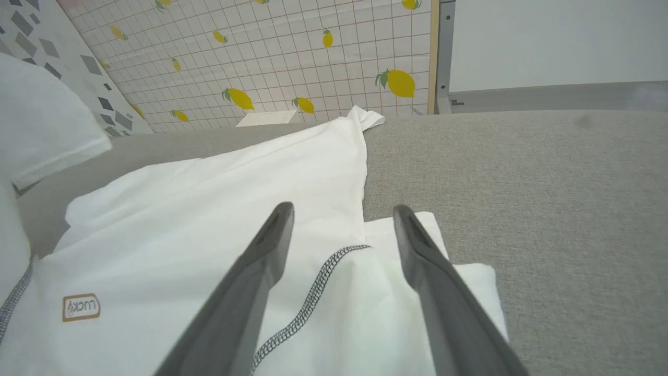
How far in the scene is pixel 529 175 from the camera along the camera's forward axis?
0.727 feet

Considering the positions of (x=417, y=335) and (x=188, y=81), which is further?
(x=188, y=81)

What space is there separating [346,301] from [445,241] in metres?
0.089

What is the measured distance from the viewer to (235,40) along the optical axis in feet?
2.674

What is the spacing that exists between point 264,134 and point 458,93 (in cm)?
84.0

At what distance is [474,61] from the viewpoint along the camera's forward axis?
0.859m

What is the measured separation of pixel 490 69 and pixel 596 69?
12.57 inches

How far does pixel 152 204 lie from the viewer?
0.254 m

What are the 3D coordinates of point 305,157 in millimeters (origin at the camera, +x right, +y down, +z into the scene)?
(-32, -34, 292)

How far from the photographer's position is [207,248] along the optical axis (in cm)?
22.6

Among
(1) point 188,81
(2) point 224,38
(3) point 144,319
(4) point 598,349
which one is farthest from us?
(1) point 188,81

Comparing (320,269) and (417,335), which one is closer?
(417,335)

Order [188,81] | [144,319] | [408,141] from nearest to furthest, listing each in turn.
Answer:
[144,319], [408,141], [188,81]

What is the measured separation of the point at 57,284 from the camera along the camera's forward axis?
228 mm

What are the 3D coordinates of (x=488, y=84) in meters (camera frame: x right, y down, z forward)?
(0.546, -0.364, 0.897)

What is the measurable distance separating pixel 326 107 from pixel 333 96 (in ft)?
0.167

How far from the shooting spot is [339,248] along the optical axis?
183 millimetres

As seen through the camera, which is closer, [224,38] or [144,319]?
[144,319]

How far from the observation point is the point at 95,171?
0.411m

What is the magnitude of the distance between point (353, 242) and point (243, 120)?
90.5cm

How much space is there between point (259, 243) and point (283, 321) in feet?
0.364

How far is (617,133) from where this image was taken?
0.816 ft

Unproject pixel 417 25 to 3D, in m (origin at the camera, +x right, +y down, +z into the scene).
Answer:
(0.220, -0.427, 0.668)
